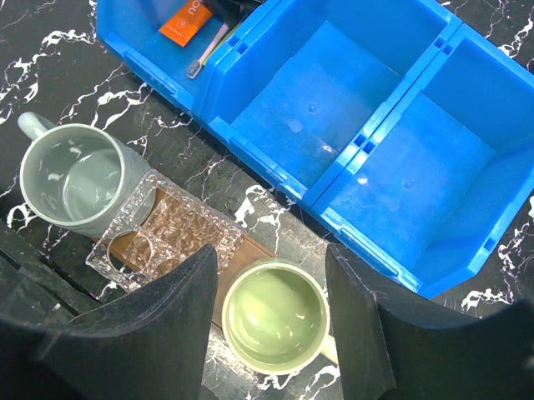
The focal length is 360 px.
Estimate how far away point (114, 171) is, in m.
0.397
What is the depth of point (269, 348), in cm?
34.3
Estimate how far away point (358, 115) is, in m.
0.454
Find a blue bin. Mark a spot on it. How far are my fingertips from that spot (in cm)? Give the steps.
Where the fingertips would meet: pixel (257, 246), depth ~ 14.9 cm
Blue bin: pixel (420, 204), depth ~ 44.0 cm
Forward = object depth - fingertip depth = 44.0 - 14.9 = 29.1 cm
Right of the fingertips ~ 18.3 cm
Down from the fingertips ~ -1.7 cm
Total distance = sqrt(forward**2 + right**2 + down**2) = sqrt(29.1**2 + 18.3**2 + (-1.7)**2) = 34.4 cm
